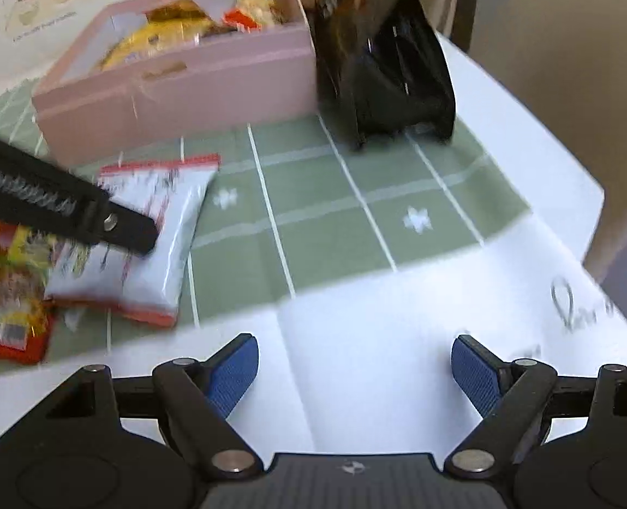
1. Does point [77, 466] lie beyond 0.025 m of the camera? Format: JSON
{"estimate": true}
